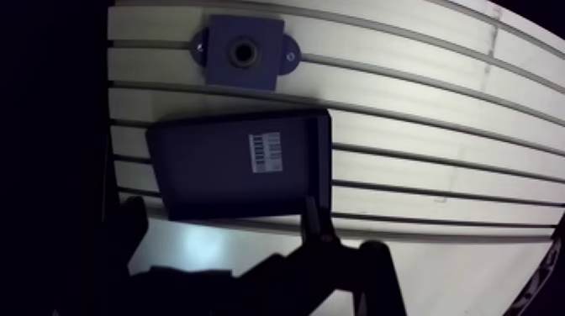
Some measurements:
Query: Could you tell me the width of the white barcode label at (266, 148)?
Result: 37 millimetres
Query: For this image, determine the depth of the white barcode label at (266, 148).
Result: 379 millimetres
